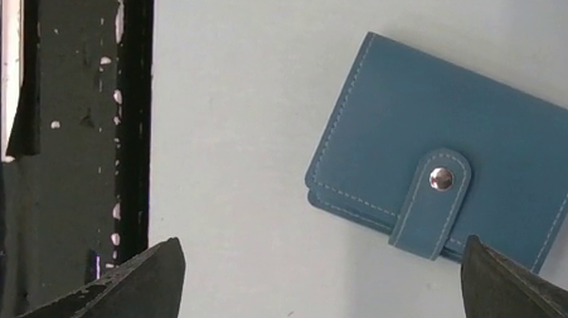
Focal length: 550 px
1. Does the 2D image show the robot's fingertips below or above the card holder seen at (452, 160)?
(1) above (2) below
(2)
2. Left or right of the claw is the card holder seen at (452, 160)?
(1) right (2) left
(1)
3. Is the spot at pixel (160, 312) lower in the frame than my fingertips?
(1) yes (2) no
(1)
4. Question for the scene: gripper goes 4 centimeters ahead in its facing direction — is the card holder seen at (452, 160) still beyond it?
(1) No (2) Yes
(2)
